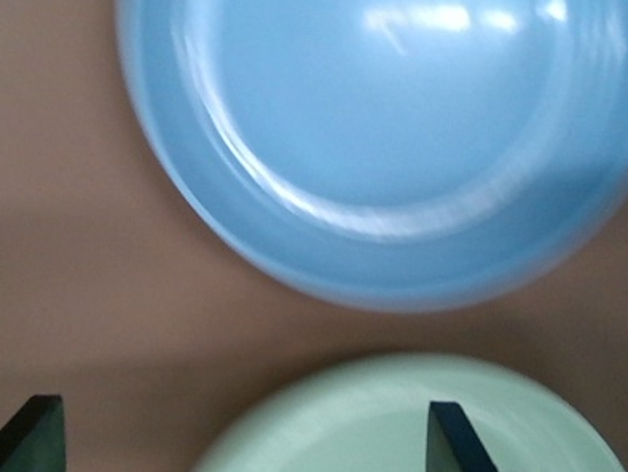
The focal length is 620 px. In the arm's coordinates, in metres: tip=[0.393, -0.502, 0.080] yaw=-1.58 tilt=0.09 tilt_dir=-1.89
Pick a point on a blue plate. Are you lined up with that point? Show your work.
Blue plate: pixel (399, 18)
Spot straight below the gripper: (242, 329)
Error right in the image ≈ 0.062 m
Error up in the image ≈ 0.119 m
Image right, in the arm's axes = (cos(yaw), sin(yaw)) = (cos(-1.58), sin(-1.58)) = (-0.009, -1.000)
Image up, in the arm's axes = (-sin(yaw), cos(yaw)) = (1.000, -0.009)
Move = error right × image right + error up × image up = 0.062 × (-0.009, -1.000) + 0.119 × (1.000, -0.009) = (0.118, -0.063) m
Goal = tip + move = (0.393, -0.502) + (0.118, -0.063) = (0.511, -0.565) m
Distance to move = √(0.118² + (-0.063)²) = 0.134 m
Lined up (within 0.02 m)? 0.134 ≥ 0.02, so no
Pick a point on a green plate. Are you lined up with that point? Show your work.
Green plate: pixel (324, 464)
Spot straight below the gripper: (242, 329)
Error right in the image ≈ 0.033 m
Error up in the image ≈ -0.059 m
Image right, in the arm's axes = (cos(yaw), sin(yaw)) = (cos(-1.58), sin(-1.58)) = (-0.009, -1.000)
Image up, in the arm's axes = (-sin(yaw), cos(yaw)) = (1.000, -0.009)
Move = error right × image right + error up × image up = 0.033 × (-0.009, -1.000) + (-0.059) × (1.000, -0.009) = (-0.059, -0.032) m
Goal = tip + move = (0.393, -0.502) + (-0.059, -0.032) = (0.334, -0.534) m
Distance to move = √((-0.059)² + (-0.032)²) = 0.067 m
Lined up (within 0.02 m)? 0.067 ≥ 0.02, so no
